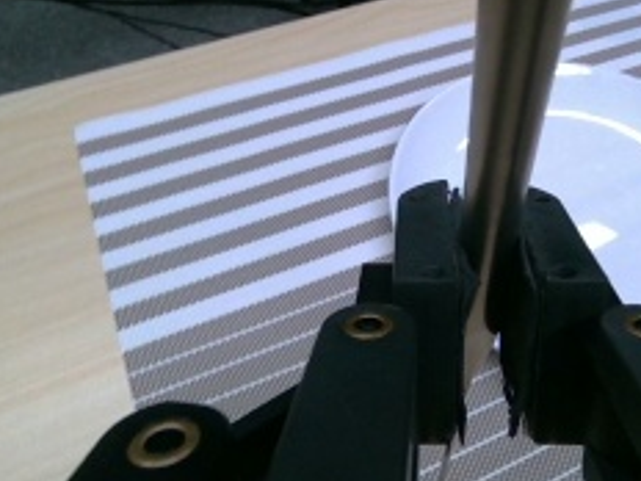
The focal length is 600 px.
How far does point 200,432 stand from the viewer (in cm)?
6.3

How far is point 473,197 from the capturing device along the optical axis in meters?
0.080

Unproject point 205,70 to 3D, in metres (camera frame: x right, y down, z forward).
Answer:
(-0.071, -0.108, 0.391)

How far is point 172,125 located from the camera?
0.365 metres

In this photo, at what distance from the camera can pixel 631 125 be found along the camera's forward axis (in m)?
0.325

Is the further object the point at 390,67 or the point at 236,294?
the point at 390,67

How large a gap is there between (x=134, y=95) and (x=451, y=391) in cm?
34.6

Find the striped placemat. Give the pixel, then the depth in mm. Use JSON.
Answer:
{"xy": [238, 217], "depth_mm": 325}

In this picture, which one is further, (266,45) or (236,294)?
(266,45)

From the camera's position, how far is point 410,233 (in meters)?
0.089

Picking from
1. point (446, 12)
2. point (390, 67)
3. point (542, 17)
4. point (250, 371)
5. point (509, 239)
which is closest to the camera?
point (542, 17)

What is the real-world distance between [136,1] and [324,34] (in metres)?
1.247

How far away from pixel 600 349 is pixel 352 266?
0.767 feet

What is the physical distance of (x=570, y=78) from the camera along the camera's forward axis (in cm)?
33.9

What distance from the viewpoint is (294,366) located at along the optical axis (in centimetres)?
27.7

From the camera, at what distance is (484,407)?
25.7cm

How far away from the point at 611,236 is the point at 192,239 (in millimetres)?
216

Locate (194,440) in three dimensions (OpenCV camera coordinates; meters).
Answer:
(-0.012, 0.019, 0.062)
